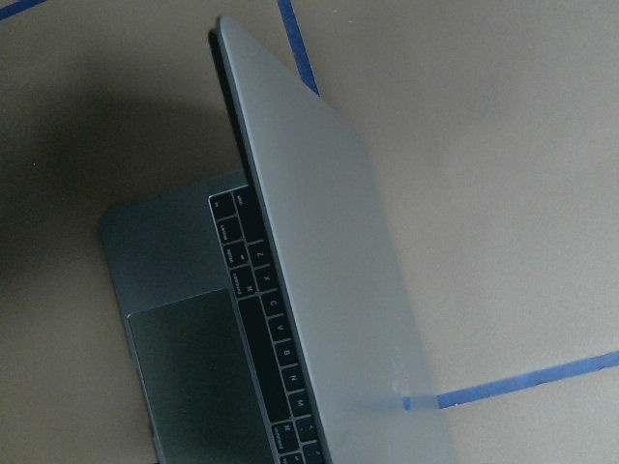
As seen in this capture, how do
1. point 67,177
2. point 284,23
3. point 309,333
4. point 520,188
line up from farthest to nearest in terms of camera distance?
point 67,177, point 284,23, point 520,188, point 309,333

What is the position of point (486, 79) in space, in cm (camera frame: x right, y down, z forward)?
(12.7, -11.1, 32.3)

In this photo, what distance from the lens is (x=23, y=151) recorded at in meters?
0.375

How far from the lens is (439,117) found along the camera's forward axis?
32.7 centimetres

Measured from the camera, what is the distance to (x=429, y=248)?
1.074 feet

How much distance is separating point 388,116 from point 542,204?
0.412 feet

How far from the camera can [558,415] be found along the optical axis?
31.3 centimetres

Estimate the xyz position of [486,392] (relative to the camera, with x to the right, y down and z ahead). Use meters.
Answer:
(0.125, 0.113, 0.320)

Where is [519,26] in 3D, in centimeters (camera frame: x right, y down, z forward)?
(15.0, -14.9, 32.0)

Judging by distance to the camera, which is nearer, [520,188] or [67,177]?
[520,188]

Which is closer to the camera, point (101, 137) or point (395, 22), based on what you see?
point (395, 22)

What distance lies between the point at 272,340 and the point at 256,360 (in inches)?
0.76

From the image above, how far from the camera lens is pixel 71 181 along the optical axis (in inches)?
14.49

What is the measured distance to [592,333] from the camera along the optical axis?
311mm

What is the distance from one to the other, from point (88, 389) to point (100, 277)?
91mm

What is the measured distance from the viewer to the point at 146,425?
35.6 cm

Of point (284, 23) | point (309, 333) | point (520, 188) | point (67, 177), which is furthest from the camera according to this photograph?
point (67, 177)

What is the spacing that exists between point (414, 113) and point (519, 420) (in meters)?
0.232

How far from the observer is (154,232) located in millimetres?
353

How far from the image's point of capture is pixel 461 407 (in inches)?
12.71

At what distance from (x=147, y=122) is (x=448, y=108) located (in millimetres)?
232

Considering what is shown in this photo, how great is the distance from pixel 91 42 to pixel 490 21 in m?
0.312
